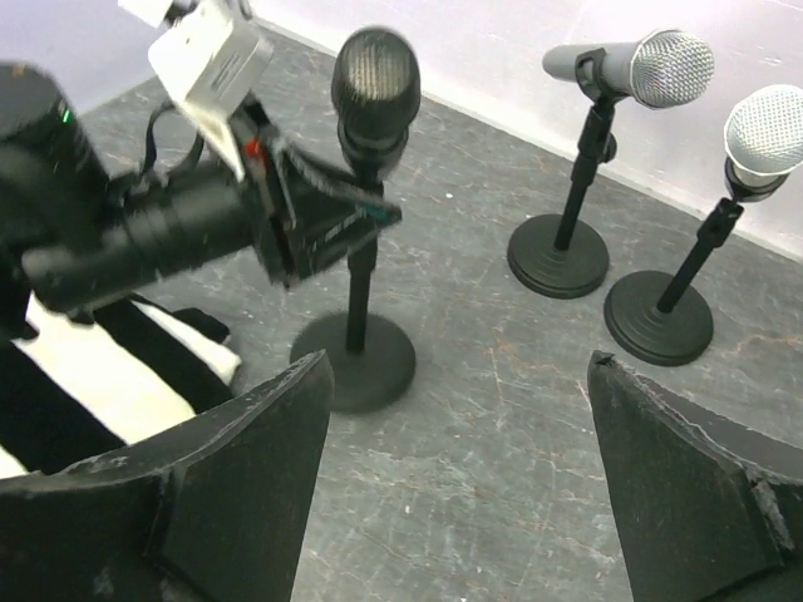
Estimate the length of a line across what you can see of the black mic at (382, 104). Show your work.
Actual size ≈ 4.1 cm
Opposite edges: (333, 104), (419, 104)
Size in the image = 419 - 333 = 86 px
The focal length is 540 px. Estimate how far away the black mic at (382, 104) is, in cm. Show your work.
Distance = focal length · actual size / size in the image = 540 · 4.1 / 86 = 25.7 cm
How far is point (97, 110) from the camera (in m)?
0.698
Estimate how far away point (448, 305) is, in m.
0.558
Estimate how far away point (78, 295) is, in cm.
27.1
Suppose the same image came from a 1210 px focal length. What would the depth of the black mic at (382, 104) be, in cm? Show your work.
Distance = focal length · actual size / size in the image = 1210 · 4.1 / 86 = 57.7 cm
